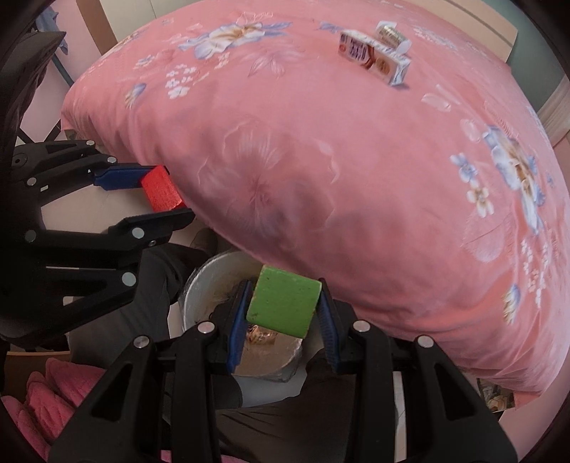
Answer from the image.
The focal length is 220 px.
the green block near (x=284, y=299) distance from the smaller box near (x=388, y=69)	0.33 m
